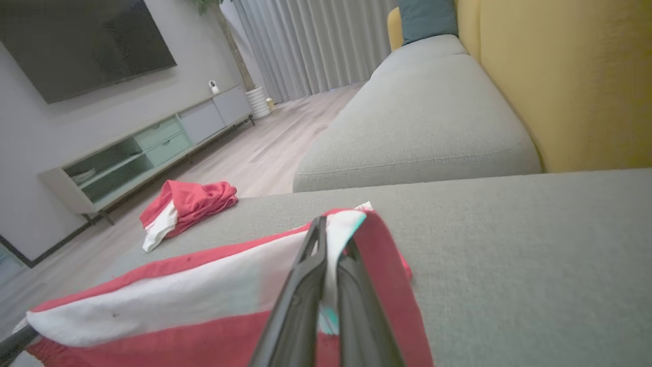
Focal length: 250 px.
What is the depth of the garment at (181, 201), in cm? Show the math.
Physical span ≈ 19.1 cm
Edge pixels: (142, 224), (219, 181)
Apparent span = √((219 − 142)² + (224 − 181)²) = 88 px
Distance = focal length × physical span ÷ apparent span = 250 × 19.1 ÷ 88 = 54.3 cm
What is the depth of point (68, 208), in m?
1.797
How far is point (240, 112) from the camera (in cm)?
298.4
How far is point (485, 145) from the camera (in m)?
0.487
